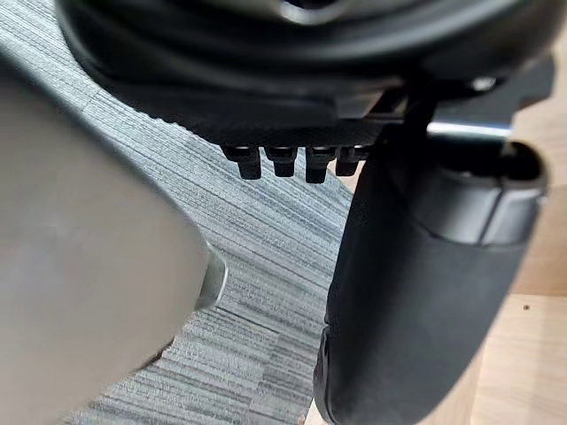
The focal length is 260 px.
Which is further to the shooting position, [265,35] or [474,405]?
[474,405]

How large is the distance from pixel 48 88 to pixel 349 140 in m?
0.078

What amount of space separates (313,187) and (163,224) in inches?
19.70

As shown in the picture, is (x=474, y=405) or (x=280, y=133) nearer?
(x=280, y=133)

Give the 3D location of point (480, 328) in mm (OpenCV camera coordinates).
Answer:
(34, 19, 49)

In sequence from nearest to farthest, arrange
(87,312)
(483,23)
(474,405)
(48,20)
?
(483,23), (87,312), (48,20), (474,405)

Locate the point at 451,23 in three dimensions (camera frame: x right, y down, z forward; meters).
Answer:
(0.022, -0.028, 0.036)

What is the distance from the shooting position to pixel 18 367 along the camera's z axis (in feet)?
0.217

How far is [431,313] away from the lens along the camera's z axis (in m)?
0.047

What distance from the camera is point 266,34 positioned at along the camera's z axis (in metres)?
0.039

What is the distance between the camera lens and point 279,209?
551 millimetres

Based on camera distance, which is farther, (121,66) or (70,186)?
(70,186)

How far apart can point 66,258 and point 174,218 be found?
46 millimetres

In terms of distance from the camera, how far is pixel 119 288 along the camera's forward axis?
90 millimetres

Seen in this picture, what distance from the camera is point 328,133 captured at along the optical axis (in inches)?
2.72

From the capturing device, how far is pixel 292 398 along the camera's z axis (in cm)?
50.7

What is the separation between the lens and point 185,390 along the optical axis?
439 millimetres

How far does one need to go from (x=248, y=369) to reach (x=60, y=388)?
45.6cm

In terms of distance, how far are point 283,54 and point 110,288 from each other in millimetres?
88

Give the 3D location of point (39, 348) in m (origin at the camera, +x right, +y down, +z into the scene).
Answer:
(-0.069, 0.033, 0.070)

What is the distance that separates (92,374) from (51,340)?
2.6 centimetres

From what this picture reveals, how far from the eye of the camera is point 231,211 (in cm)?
51.1

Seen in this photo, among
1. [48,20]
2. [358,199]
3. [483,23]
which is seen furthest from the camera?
[48,20]
